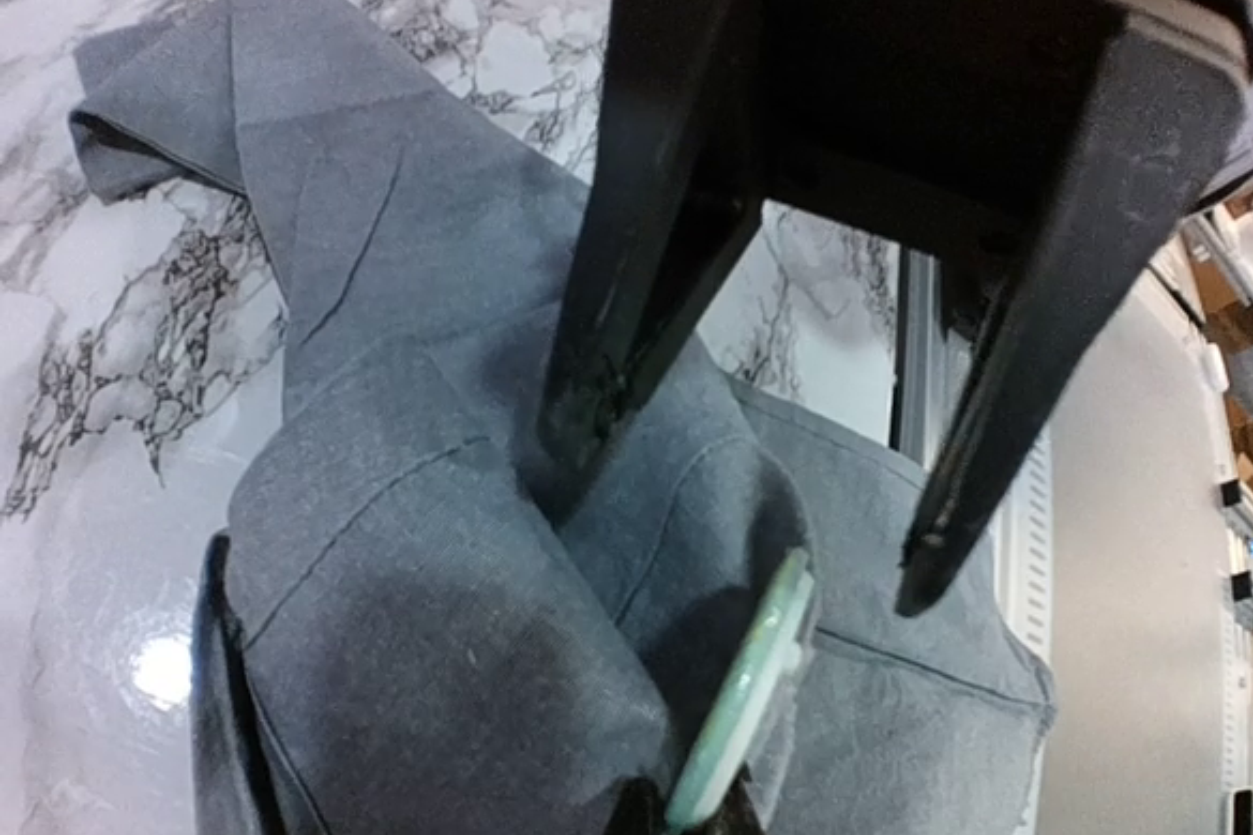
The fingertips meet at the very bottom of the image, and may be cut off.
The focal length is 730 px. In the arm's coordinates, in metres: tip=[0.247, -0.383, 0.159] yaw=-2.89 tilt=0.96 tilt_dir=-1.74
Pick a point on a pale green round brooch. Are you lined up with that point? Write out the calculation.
Pale green round brooch: at (746, 690)
Where the gripper would land if lowered vertically: (450, 756)
Error right in the picture ≈ 0.000 m
Error up in the picture ≈ 0.016 m
Picture right, in the arm's axes = (cos(yaw), sin(yaw)) = (cos(-2.89), sin(-2.89)) = (-0.969, -0.249)
Picture up, in the arm's axes = (-sin(yaw), cos(yaw)) = (0.249, -0.969)
Move = error right × picture right + error up × picture up = 0.000 × (-0.969, -0.249) + 0.016 × (0.249, -0.969) = (0.004, -0.016) m
New position = tip + move = (0.247, -0.383) + (0.004, -0.016) = (0.251, -0.399) m
Length of the move = √(0.004² + (-0.016)²) = 0.016 m
Lined up (within 0.02 m)? 0.016 < 0.02, so yes
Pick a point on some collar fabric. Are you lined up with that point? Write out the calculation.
Collar fabric: at (408, 636)
Where the gripper would land if lowered vertically: (450, 756)
Error right in the picture ≈ -0.036 m
Error up in the picture ≈ 0.024 m
Picture right, in the arm's axes = (cos(yaw), sin(yaw)) = (cos(-2.89), sin(-2.89)) = (-0.969, -0.249)
Picture up, in the arm's axes = (-sin(yaw), cos(yaw)) = (0.249, -0.969)
Move = error right × picture right + error up × picture up = -0.036 × (-0.969, -0.249) + 0.024 × (0.249, -0.969) = (0.041, -0.014) m
New position = tip + move = (0.247, -0.383) + (0.041, -0.014) = (0.288, -0.397) m
Length of the move = √(0.041² + (-0.014)²) = 0.043 m
Lined up (within 0.02 m)? 0.043 ≥ 0.02, so no
